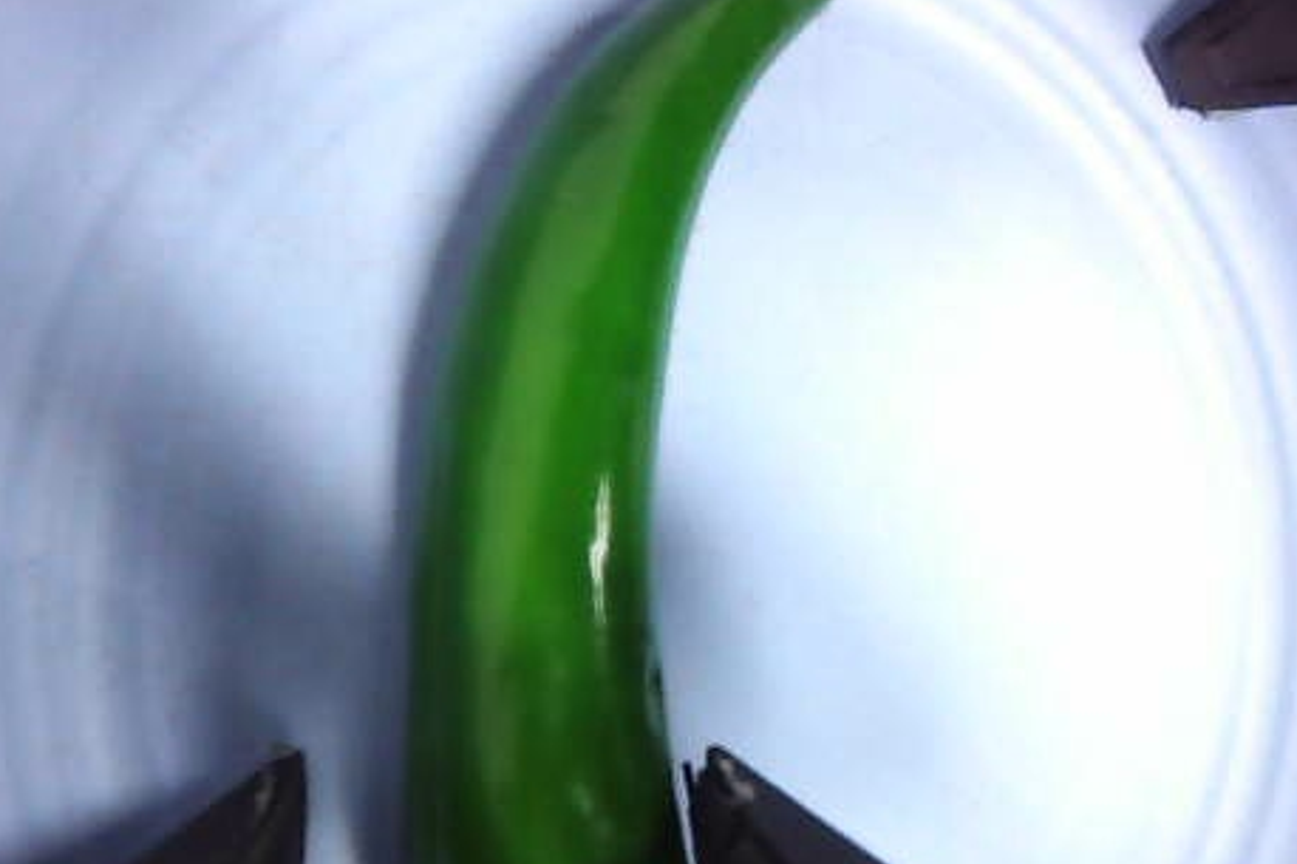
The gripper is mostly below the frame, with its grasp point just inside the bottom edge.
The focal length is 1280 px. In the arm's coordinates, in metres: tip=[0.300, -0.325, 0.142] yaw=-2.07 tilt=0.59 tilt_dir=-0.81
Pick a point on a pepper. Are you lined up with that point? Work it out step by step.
Pepper: pixel (553, 650)
Where the gripper would land: (512, 843)
Error right in the image: about 0.004 m
Error up in the image: about 0.019 m
Image right, in the arm's axes = (cos(yaw), sin(yaw)) = (cos(-2.07), sin(-2.07)) = (-0.479, -0.878)
Image up, in the arm's axes = (-sin(yaw), cos(yaw)) = (0.878, -0.479)
Move = error right * image right + error up * image up = 0.004 * (-0.479, -0.878) + 0.019 * (0.878, -0.479) = (0.015, -0.013) m
New position = tip + move = (0.300, -0.325) + (0.015, -0.013) = (0.315, -0.338) m
Distance to move = sqrt(0.015^2 + (-0.013)^2) = 0.01985 m
Lined up (within 0.02 m)? 0.01985 < 0.02, so yes
